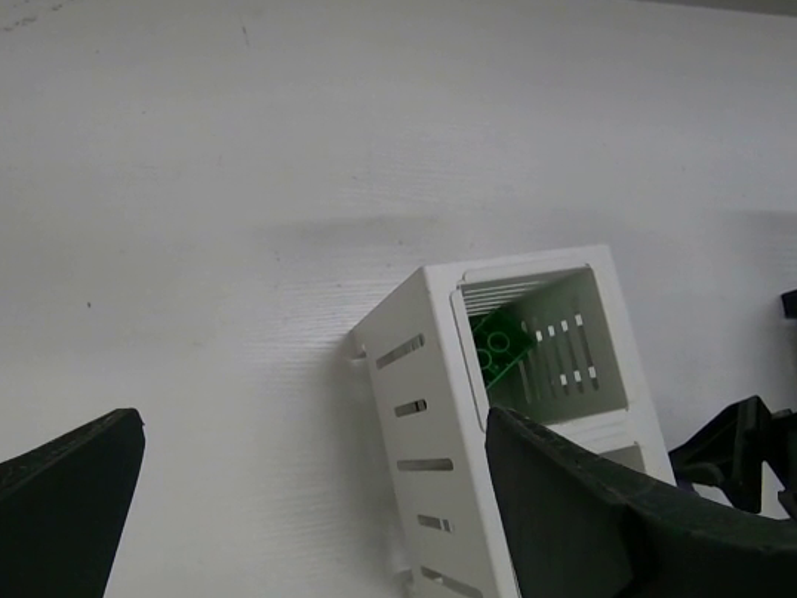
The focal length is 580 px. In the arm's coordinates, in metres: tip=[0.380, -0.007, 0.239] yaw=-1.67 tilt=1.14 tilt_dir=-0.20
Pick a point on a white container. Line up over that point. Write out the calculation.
White container: at (577, 385)
Going straight down, the gripper lands at: (250, 468)
Gap right in the image ≈ 0.171 m
Gap up in the image ≈ 0.039 m
Image right, in the arm's axes = (cos(yaw), sin(yaw)) = (cos(-1.67), sin(-1.67)) = (-0.099, -0.995)
Image up, in the arm's axes = (-sin(yaw), cos(yaw)) = (0.995, -0.099)
Move = gap right * image right + gap up * image up = 0.171 * (-0.099, -0.995) + 0.039 * (0.995, -0.099) = (0.022, -0.174) m
New position = tip + move = (0.380, -0.007) + (0.022, -0.174) = (0.402, -0.181) m
Distance to move = sqrt(0.022^2 + (-0.174)^2) = 0.175 m
Lined up to begin with (within 0.02 m)? 0.175 >= 0.02, so no
